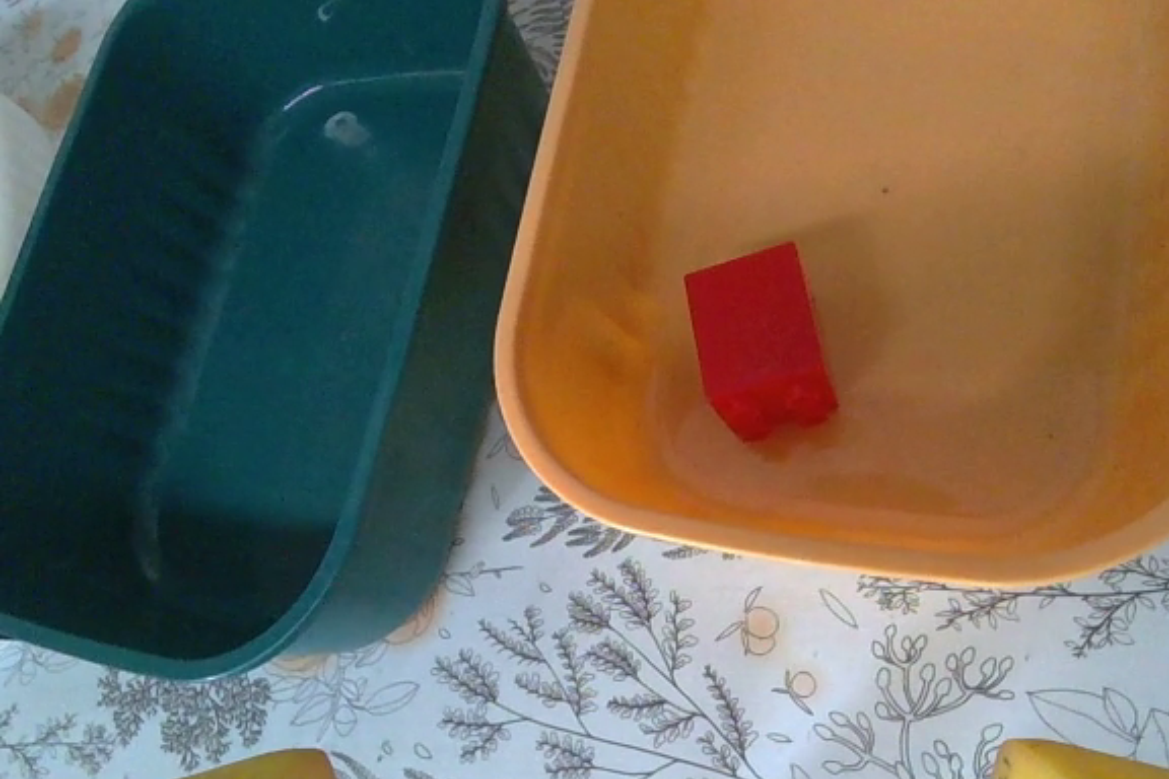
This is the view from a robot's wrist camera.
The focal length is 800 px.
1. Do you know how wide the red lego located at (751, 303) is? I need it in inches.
1.2in
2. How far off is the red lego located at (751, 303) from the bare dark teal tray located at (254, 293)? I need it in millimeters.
212mm
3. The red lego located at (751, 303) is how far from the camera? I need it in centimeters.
21.1cm
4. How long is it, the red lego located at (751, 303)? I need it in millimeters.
46mm
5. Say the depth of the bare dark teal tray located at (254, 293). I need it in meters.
0.311m
